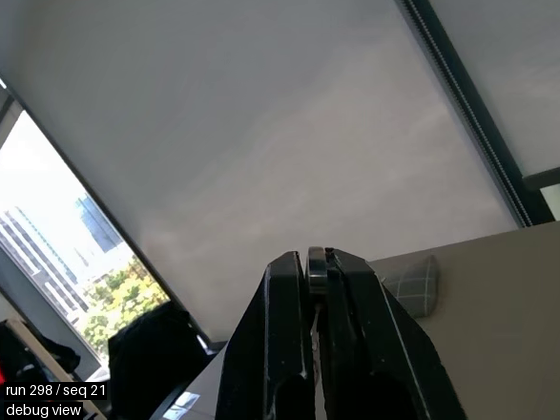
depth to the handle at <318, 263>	8 cm
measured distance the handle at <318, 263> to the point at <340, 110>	76 cm
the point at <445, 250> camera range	61 cm
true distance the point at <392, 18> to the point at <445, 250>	41 cm
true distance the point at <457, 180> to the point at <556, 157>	16 cm
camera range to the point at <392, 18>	67 cm
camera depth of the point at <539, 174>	65 cm
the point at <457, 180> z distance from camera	75 cm
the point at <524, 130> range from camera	63 cm
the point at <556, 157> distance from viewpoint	63 cm
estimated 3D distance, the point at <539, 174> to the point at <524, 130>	8 cm
